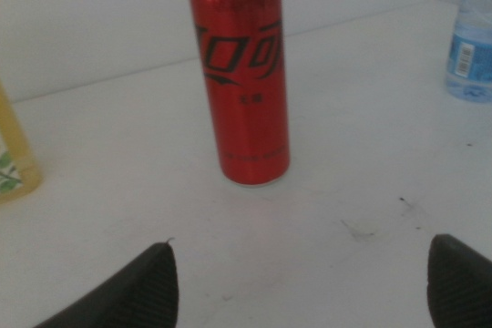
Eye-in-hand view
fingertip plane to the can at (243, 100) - 17.0 cm.
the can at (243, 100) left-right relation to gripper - Left.
